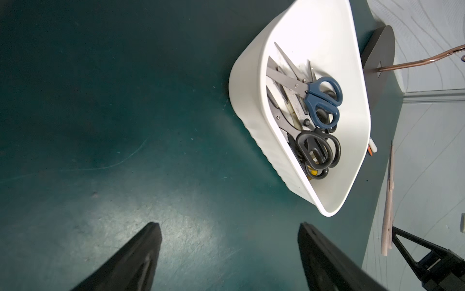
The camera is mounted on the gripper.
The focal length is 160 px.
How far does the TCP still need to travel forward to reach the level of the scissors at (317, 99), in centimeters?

14.5 centimeters

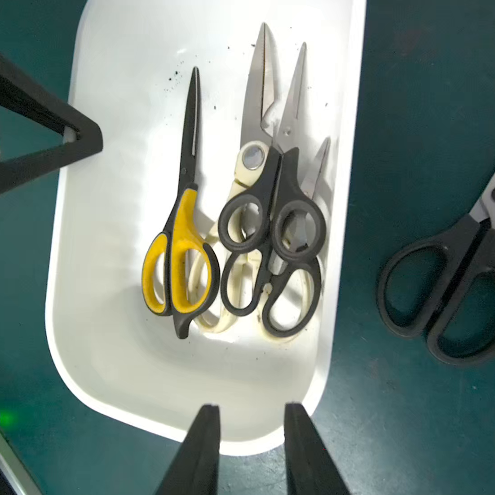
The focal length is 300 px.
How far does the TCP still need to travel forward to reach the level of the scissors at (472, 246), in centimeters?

9.1 centimeters

